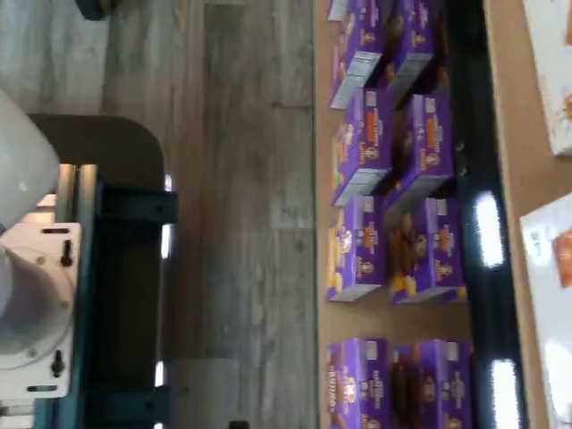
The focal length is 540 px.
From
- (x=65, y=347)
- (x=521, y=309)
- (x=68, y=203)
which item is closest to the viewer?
(x=521, y=309)

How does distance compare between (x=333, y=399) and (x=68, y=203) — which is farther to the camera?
(x=333, y=399)

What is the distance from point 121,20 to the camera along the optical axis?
3.878ft

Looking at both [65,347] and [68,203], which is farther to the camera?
[68,203]

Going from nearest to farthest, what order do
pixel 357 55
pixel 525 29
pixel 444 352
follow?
1. pixel 525 29
2. pixel 444 352
3. pixel 357 55

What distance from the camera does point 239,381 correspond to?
99.8 cm

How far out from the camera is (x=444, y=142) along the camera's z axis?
2.875ft

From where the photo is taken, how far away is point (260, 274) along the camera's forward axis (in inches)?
41.77

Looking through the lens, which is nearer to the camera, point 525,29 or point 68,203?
point 525,29

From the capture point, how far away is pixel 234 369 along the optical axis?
3.288 ft

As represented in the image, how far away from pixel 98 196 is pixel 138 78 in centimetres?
57.2

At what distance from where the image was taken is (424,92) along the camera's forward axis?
1.055 meters

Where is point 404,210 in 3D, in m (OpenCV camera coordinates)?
(0.212, -0.026, 1.033)

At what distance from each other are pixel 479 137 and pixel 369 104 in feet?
1.676

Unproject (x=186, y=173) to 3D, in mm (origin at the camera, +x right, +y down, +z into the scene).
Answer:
(-219, -103, 1099)

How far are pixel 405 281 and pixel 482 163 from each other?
565mm

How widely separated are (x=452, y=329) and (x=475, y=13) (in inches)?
28.26

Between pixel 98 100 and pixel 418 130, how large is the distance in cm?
66.0

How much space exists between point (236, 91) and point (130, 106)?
22.3 centimetres

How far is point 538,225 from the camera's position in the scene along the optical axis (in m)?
0.315

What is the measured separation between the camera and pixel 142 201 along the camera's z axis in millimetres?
687

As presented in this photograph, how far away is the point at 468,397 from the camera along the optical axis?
75.9cm

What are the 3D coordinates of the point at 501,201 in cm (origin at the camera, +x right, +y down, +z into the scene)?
(13.6, -1.5, 35.3)
